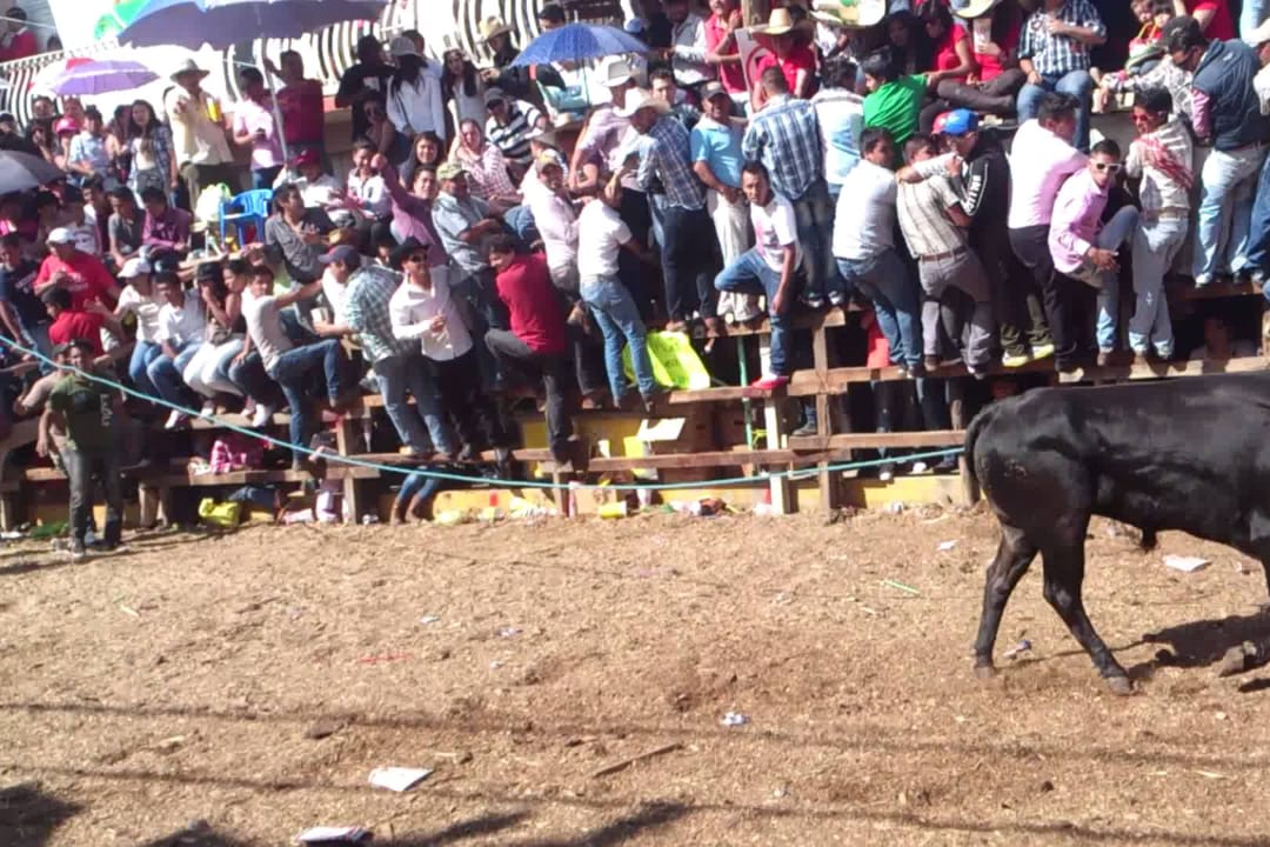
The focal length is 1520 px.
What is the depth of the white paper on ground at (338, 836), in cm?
657.0
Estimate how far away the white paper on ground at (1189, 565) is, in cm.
967.2
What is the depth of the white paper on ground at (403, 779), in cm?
721.1
